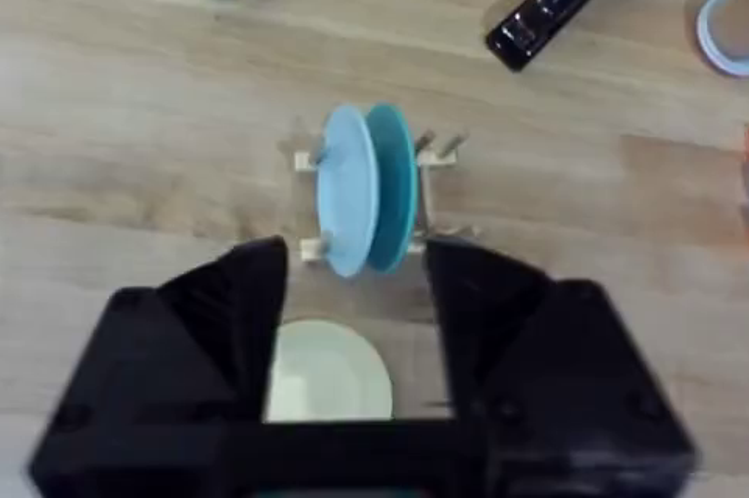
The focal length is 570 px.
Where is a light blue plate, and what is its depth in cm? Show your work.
Pixel: (348, 165)
Opposite edges: (348, 106), (348, 276)
Apparent span = 276 - 106 = 170 px
True span ~ 10.9 cm
Depth = focal length * true span / apparent span = 570 * 10.9 / 170 = 36.5 cm
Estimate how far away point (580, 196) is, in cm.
47.6
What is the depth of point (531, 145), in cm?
47.7
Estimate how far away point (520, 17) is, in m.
0.451
